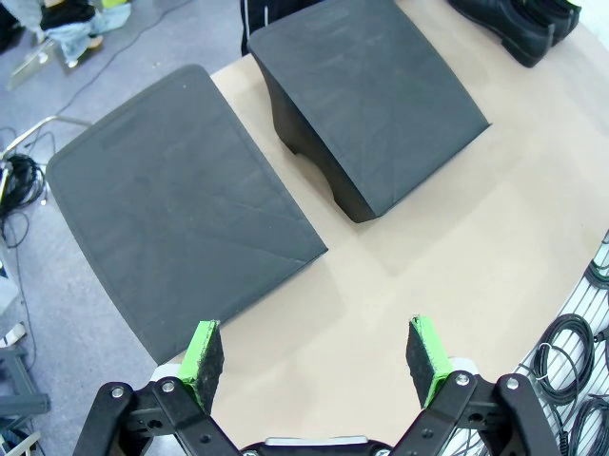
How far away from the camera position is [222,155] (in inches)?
13.03

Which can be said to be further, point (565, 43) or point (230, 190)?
point (565, 43)

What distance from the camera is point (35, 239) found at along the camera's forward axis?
127.4 centimetres

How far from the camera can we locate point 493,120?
467mm

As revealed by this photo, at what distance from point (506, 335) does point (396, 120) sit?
0.311 metres

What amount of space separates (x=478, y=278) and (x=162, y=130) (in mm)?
412

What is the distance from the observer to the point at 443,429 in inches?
2.86

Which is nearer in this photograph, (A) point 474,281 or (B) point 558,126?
(A) point 474,281

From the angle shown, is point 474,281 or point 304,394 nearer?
point 304,394

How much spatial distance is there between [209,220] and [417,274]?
0.250m

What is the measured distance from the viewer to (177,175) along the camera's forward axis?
32.3 cm

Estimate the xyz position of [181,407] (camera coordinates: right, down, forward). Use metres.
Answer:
(-0.035, 0.050, 0.085)

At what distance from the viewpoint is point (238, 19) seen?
1.554m

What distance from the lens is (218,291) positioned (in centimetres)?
32.5

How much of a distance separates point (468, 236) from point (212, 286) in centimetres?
32.2

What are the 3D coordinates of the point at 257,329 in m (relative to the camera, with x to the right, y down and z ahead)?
(-0.054, 0.114, 0.383)

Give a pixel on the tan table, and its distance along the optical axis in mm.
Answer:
(475,256), 410 mm

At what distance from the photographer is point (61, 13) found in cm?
123.1
